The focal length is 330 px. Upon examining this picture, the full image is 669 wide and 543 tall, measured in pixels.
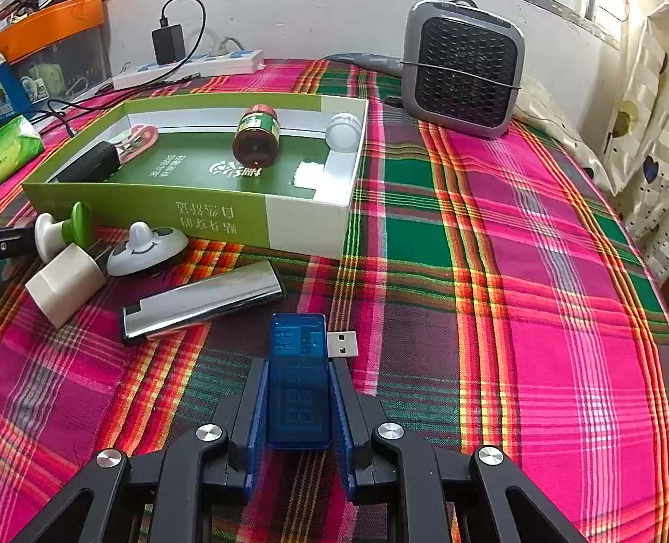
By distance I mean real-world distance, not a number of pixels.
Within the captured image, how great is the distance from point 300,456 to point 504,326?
11.4cm

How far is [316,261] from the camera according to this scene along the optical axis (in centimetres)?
16.8

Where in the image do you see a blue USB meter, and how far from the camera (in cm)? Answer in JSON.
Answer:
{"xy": [300, 382], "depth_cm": 10.8}

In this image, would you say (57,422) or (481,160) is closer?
(57,422)

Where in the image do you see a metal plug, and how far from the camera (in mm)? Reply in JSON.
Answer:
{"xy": [343, 345], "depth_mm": 131}

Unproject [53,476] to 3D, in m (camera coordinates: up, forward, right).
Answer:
(-0.085, 0.079, -0.114)

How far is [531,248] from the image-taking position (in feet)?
0.623

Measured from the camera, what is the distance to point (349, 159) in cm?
23.5

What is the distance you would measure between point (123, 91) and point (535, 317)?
60.9 centimetres

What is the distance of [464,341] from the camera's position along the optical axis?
0.468 ft

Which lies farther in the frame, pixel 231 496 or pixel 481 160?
pixel 481 160

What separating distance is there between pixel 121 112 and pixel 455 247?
0.322 metres

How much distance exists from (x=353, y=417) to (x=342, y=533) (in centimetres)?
5.1

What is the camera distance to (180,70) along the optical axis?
1.313ft

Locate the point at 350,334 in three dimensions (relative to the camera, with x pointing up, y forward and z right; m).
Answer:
(-0.026, 0.135, 0.007)

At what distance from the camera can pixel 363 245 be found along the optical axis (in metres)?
0.178

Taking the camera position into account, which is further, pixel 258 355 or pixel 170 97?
pixel 170 97

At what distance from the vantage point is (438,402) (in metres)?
0.123

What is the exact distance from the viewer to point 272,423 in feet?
0.329
